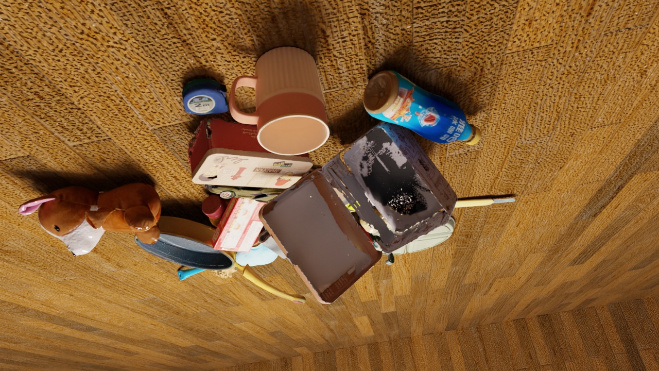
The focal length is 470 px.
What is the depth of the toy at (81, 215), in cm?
77.6
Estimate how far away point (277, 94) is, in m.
0.529
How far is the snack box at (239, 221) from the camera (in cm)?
84.9
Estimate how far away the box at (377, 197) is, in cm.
72.3
